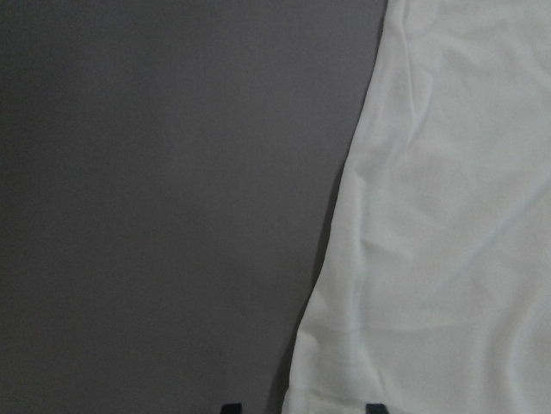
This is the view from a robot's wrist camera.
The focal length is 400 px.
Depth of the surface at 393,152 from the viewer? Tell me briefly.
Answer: The depth of the surface at 393,152 is 0.173 m.
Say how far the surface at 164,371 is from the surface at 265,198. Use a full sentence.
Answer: Between the surface at 164,371 and the surface at 265,198, the distance is 0.082 m.
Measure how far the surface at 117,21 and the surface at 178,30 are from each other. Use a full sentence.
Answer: From the surface at 117,21 to the surface at 178,30 it is 0.026 m.
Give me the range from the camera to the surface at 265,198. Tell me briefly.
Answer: The surface at 265,198 sits 0.169 m from the camera.
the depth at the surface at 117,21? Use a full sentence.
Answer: The camera's distance to the surface at 117,21 comes out to 0.168 m.
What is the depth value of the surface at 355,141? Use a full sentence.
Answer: The camera sees the surface at 355,141 at a depth of 0.172 m.
